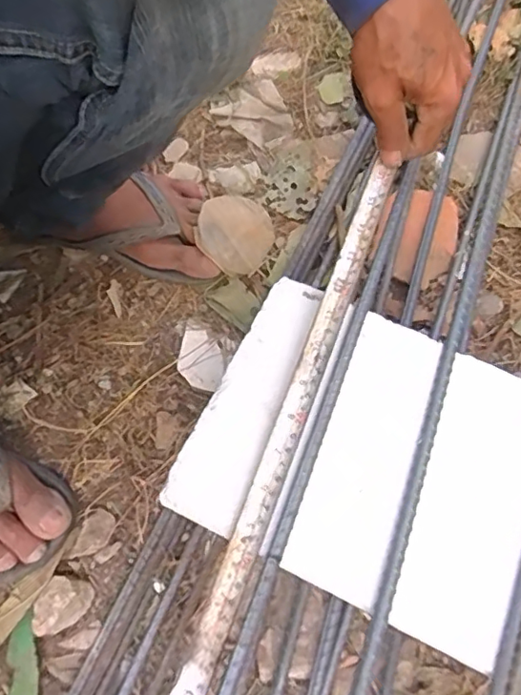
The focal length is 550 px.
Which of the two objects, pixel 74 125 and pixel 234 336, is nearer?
pixel 74 125

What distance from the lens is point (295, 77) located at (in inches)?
26.06

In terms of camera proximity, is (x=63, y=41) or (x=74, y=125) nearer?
(x=63, y=41)

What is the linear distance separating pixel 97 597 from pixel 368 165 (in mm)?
512

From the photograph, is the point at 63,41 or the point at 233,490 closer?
the point at 63,41

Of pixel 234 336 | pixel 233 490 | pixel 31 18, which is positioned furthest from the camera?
pixel 234 336

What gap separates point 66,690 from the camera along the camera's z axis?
1.604ft

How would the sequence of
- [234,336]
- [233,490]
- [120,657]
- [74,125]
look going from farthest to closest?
[234,336], [120,657], [233,490], [74,125]

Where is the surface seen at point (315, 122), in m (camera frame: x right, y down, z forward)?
(0.068, -0.281, 0.657)

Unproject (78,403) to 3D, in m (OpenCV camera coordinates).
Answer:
(-0.171, 0.051, 0.560)

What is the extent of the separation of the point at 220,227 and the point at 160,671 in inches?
15.62

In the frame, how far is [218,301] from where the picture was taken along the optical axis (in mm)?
584

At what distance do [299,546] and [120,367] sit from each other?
26.5 centimetres

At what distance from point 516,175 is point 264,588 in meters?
0.509

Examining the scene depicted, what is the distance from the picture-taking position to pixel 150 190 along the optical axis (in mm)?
587

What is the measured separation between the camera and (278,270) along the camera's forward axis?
23.42 inches

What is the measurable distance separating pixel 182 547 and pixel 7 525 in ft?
0.472

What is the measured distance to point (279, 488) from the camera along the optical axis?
1.290 ft

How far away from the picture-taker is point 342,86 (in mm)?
656

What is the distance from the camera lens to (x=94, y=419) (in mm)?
554

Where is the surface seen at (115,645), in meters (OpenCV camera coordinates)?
(-0.112, 0.236, 0.487)

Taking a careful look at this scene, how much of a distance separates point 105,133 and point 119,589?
14.82 inches

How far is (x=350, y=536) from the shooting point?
1.321 ft
